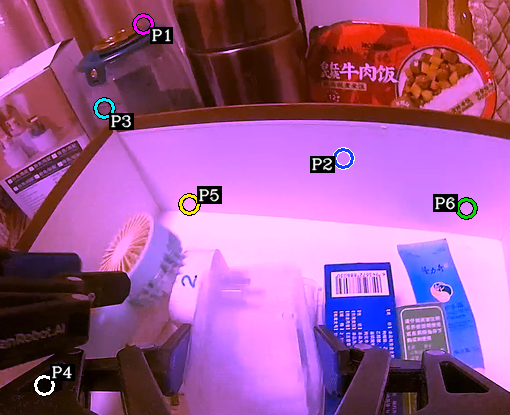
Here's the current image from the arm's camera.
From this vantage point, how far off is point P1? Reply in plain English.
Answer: The camera sees point P1 at a depth of 1064 millimetres.
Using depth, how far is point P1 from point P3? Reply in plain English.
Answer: The Euclidean distance from point P1 to point P3 measures 997 millimetres.
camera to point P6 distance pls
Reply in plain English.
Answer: The camera is separated from point P6 by 222 millimetres.
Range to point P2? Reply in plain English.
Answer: The depth at point P2 is 228 millimetres.
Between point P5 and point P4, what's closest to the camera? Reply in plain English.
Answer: Of point P5 and point P4, the one in front from the camera's view is point P4.
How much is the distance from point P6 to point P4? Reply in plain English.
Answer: The segment joining point P6 and point P4 has a length of 275 millimetres.
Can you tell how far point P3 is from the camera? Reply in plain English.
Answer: In this image, the depth of point P3 is roughly 305 millimetres.
